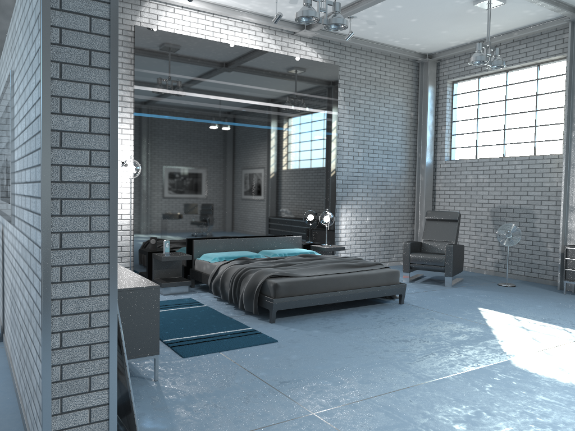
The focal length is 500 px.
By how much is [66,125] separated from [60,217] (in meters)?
0.39

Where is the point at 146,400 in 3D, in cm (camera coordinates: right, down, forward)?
(-90, 118, 319)

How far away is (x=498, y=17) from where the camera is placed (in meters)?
7.36

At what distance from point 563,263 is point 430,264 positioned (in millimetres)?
1911

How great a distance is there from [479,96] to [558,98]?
1.46 meters

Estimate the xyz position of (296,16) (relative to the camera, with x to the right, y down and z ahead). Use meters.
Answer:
(0.09, -2.03, 5.08)

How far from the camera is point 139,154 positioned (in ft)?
21.7

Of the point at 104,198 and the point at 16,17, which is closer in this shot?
the point at 104,198

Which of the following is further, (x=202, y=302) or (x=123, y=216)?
(x=123, y=216)

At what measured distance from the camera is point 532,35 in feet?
25.9

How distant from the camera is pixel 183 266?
7.03 metres

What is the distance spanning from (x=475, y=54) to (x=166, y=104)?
13.7ft

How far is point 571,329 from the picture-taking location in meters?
5.10

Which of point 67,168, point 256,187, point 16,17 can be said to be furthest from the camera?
point 256,187

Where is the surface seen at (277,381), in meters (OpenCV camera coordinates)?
(-0.07, 1.18, 3.54)

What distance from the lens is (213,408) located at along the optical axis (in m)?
3.09

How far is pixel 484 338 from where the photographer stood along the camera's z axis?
15.5 feet

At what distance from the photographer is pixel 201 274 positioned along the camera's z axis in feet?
21.7

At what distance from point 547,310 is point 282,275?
3221 millimetres

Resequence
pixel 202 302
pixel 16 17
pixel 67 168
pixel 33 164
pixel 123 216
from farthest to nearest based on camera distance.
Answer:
pixel 123 216 → pixel 202 302 → pixel 16 17 → pixel 33 164 → pixel 67 168

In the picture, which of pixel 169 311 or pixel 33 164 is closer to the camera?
pixel 33 164

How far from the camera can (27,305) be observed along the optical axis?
2670 mm

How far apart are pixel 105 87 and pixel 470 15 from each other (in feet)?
21.8
